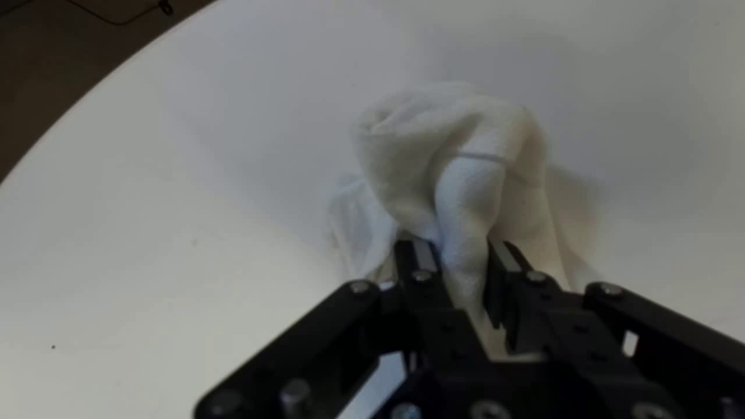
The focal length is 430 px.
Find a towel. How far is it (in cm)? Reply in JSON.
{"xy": [449, 144], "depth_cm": 15.5}
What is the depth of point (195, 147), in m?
0.201
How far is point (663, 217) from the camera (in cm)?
17.4
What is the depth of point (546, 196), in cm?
18.0
